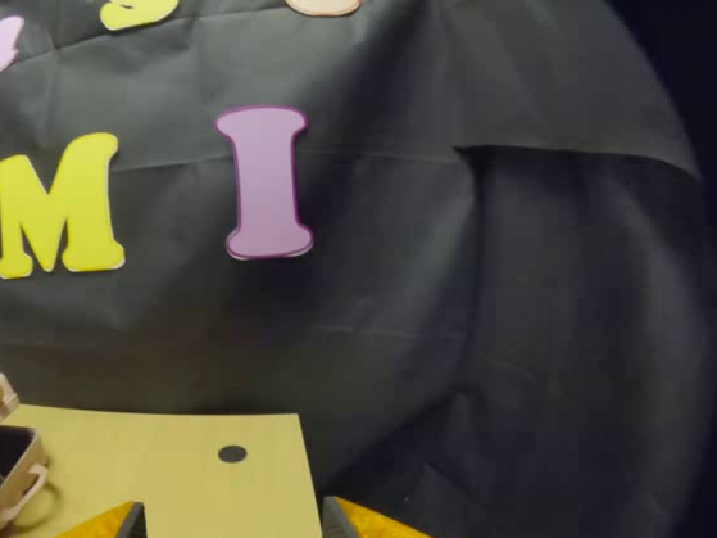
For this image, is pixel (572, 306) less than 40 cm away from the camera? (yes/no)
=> no
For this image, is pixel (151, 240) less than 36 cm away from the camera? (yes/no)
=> no
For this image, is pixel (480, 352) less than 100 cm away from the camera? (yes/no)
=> yes
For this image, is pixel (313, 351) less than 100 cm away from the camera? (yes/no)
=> yes
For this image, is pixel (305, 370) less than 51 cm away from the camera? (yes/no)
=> no
